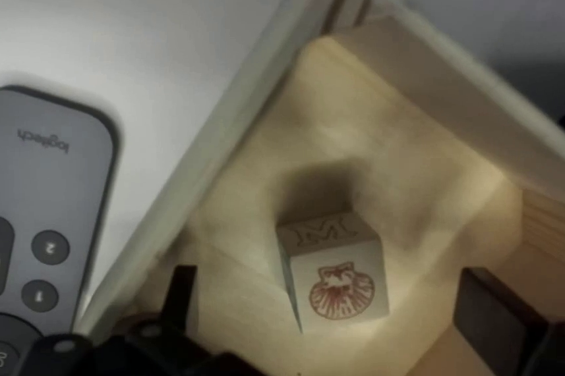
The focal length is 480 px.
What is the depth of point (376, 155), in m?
0.174
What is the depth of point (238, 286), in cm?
18.7
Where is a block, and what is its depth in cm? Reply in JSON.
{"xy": [331, 245], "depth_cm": 15.4}
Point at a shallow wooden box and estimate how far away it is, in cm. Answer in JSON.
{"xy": [395, 135], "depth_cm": 17.2}
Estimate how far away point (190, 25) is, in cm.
15.6
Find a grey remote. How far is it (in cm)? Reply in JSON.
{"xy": [41, 146], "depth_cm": 16.0}
